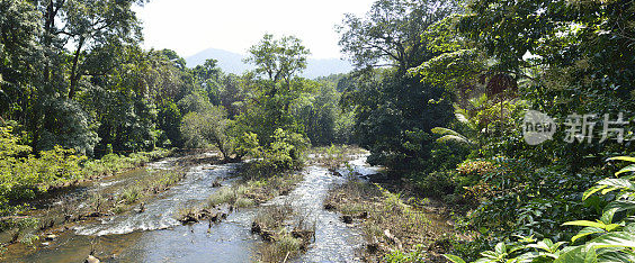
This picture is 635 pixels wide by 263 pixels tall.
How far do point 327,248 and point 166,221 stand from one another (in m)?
5.32

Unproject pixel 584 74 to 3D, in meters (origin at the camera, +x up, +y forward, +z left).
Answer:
(0.62, 3.39, -2.90)

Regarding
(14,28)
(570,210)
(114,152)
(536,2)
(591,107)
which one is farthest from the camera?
(114,152)

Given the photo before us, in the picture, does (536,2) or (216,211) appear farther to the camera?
(216,211)

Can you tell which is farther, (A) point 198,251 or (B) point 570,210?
(A) point 198,251

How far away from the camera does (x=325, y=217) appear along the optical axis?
1029 centimetres

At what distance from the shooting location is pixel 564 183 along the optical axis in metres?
2.81

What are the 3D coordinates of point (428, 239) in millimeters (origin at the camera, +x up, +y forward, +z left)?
(-2591, 7576, -2651)

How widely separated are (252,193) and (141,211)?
3.89 meters

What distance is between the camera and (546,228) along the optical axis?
7.90 ft

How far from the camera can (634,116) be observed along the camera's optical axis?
253 cm

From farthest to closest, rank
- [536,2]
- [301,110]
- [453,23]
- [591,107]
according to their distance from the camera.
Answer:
[301,110] → [453,23] → [536,2] → [591,107]

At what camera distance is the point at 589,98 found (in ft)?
9.93

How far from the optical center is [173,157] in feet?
83.9

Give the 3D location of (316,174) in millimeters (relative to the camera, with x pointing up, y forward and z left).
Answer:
(-2476, 18179, 16)

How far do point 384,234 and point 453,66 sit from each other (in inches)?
176

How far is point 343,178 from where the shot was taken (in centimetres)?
1695

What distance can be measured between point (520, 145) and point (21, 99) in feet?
66.4

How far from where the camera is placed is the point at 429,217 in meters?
9.71

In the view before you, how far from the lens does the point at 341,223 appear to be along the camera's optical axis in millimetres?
9733

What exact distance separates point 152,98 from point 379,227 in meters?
21.9

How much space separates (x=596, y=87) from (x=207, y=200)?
1173cm

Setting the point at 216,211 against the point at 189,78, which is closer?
the point at 216,211
